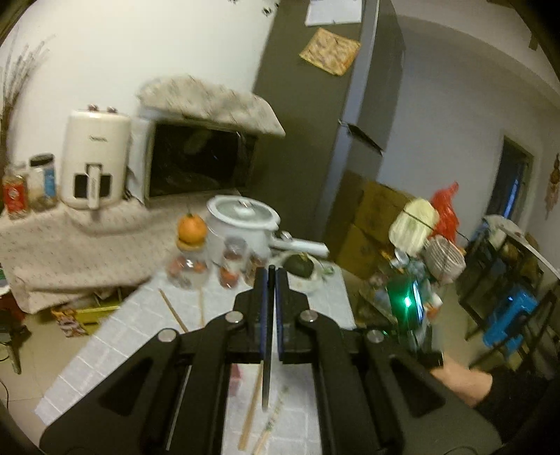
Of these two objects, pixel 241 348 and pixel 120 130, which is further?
pixel 120 130

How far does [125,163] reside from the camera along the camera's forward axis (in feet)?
1.921

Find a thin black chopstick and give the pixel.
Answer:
(266,368)

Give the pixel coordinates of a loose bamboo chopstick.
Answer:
(250, 417)

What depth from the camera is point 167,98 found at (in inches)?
17.65

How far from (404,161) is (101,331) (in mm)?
2499

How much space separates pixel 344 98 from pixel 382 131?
20.07 inches

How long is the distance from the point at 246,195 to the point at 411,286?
3.420 ft

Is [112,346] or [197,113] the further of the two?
[197,113]

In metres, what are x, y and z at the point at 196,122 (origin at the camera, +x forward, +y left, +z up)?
(0.596, 0.232, 0.306)

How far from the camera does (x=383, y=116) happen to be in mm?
1017

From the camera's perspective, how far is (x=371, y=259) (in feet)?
4.052

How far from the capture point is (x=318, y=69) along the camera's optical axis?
30.97 inches

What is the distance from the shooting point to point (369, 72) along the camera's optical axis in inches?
25.97

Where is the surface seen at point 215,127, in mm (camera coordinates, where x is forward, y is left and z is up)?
(658, 185, 311)

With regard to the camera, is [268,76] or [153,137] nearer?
[153,137]

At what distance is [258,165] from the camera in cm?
108.5

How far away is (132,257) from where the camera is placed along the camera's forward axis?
62.7cm

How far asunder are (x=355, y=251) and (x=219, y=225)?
986 millimetres
